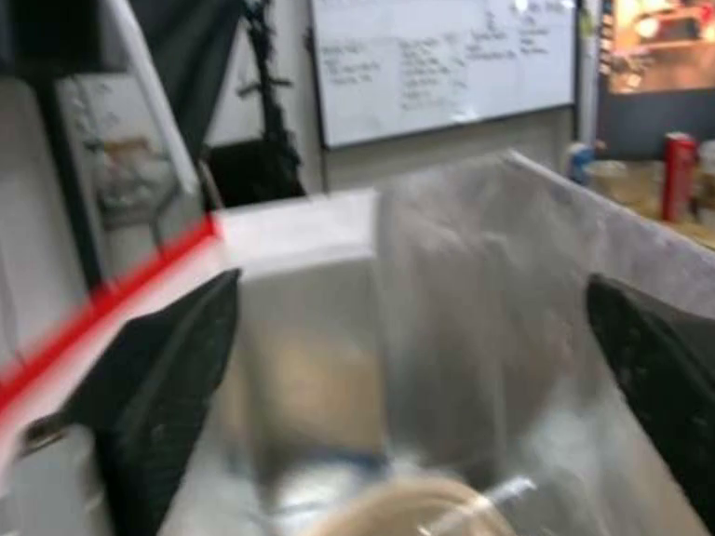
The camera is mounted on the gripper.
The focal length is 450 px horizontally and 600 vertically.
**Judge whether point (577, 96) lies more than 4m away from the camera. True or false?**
False

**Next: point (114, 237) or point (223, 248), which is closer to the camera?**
Point (223, 248)

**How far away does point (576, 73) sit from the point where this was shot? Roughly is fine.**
2.6m

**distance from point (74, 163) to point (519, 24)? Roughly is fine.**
2.2m

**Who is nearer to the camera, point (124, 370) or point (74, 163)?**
Point (124, 370)

